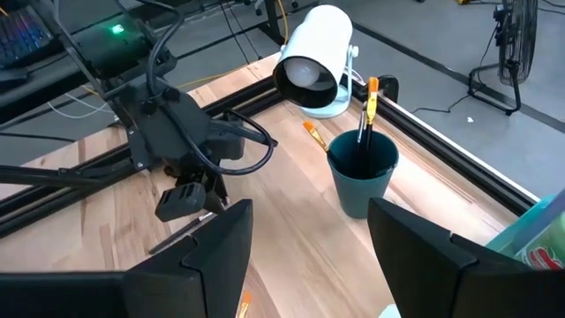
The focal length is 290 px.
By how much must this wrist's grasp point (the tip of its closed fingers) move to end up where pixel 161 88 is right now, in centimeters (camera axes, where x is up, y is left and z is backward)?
(8.6, 13.1, -16.4)

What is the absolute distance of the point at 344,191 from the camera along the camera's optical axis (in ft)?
1.150

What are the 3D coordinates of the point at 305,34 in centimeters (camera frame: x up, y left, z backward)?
(19.4, -2.8, -44.6)

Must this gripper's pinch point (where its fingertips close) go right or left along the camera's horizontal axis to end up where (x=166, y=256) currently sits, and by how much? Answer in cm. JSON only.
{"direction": "left", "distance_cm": 3.7}

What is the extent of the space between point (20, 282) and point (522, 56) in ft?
5.981

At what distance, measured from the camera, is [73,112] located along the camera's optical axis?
2229mm

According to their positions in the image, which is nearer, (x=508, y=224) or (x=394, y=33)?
(x=508, y=224)

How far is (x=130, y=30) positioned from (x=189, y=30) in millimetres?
3132

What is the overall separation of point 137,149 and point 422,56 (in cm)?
210.0

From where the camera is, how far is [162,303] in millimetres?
43

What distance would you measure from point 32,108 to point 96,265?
563 mm

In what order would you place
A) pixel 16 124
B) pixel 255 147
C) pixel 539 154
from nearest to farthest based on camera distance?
1. pixel 255 147
2. pixel 539 154
3. pixel 16 124

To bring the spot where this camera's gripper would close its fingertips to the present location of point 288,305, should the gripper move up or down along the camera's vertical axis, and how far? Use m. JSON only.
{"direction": "down", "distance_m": 0.155}

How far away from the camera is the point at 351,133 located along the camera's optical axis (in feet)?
1.174

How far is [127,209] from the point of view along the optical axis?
0.472m

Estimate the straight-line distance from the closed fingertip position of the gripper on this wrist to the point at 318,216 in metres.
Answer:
0.308

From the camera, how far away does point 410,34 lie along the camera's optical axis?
227.6 cm

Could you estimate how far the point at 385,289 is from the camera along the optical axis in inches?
13.08

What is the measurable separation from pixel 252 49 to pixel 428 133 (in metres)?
2.329

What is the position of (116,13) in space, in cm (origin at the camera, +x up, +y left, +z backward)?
(15.0, 17.7, -29.2)

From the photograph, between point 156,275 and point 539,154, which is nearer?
point 156,275

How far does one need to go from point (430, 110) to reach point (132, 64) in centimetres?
172.9

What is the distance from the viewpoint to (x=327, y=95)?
49.8 cm

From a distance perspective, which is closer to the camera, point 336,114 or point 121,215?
point 121,215

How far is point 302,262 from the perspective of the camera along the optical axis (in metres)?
0.369

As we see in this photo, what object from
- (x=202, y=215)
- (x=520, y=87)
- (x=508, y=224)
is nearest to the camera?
(x=508, y=224)

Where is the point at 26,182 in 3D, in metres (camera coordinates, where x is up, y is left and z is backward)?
(-0.037, 0.403, -0.435)
